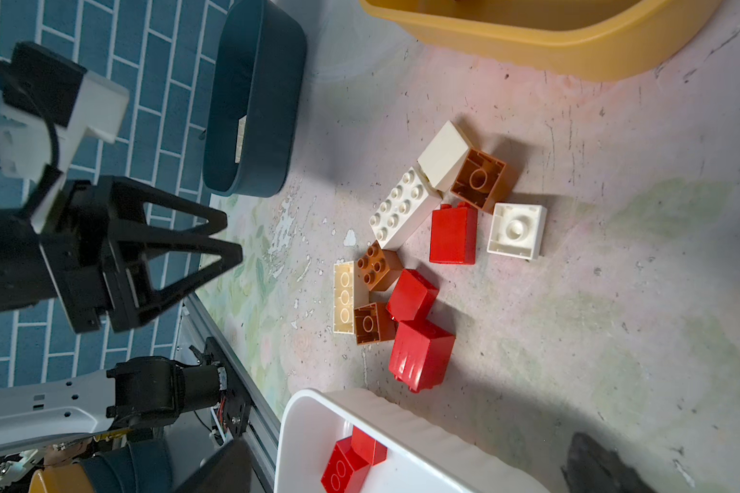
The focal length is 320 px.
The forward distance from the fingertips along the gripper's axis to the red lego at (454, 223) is 16.5 cm.
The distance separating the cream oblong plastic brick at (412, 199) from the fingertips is 20.0 cm.
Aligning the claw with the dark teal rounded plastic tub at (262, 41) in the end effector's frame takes 16.3 cm to the left and 13.5 cm up.
